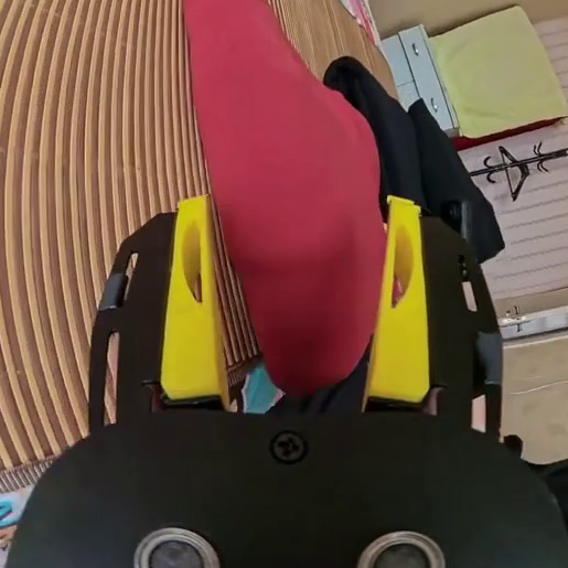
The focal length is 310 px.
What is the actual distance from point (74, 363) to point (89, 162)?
0.131 meters

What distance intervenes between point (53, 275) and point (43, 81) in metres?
0.128

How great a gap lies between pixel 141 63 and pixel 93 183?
12.1 centimetres

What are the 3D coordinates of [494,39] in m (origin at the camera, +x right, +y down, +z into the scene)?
(1.822, -1.970, 1.671)

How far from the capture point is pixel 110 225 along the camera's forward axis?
7.66 inches

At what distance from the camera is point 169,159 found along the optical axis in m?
0.236

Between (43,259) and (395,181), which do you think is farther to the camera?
(395,181)

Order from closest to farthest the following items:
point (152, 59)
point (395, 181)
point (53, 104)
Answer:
point (53, 104), point (152, 59), point (395, 181)

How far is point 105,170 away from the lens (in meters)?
0.189

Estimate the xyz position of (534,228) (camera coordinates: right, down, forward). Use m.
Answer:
(2.313, -0.374, 2.271)

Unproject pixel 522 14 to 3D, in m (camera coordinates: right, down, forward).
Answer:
(2.062, -2.140, 1.432)

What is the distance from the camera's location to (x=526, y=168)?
2078 mm

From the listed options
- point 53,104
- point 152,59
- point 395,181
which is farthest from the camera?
point 395,181

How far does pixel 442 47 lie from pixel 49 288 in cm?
310.7

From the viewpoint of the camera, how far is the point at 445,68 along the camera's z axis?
6.571ft

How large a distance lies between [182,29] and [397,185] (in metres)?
0.458

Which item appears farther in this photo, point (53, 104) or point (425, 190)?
point (425, 190)

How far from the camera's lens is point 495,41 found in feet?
5.491

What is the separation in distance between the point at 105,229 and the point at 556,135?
127.65 inches

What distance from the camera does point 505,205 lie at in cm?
235.2

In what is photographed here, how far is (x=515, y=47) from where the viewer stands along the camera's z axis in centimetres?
160.0

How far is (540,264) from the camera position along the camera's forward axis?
2.324m

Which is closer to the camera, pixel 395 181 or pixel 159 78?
pixel 159 78
